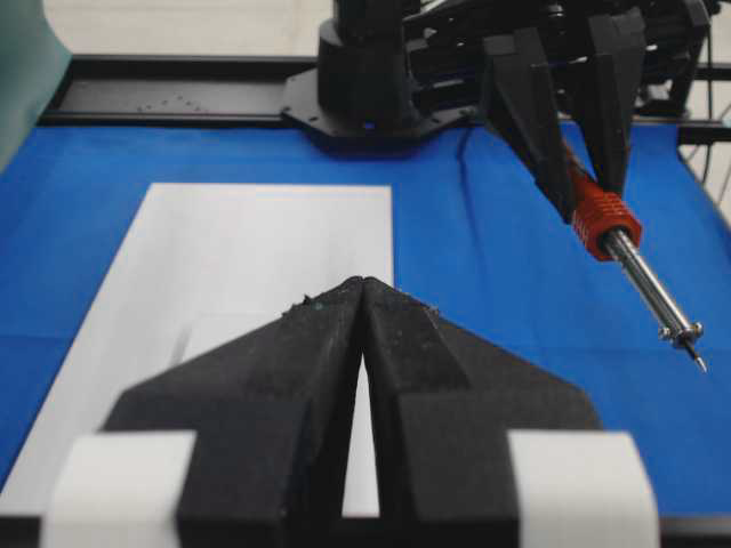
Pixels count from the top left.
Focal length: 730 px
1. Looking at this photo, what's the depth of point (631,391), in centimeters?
39.2 cm
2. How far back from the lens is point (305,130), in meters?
0.646 m
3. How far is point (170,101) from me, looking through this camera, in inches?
26.9 in
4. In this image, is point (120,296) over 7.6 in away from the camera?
yes
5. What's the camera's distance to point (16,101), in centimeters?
62.4 cm
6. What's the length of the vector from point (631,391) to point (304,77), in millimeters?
428 mm
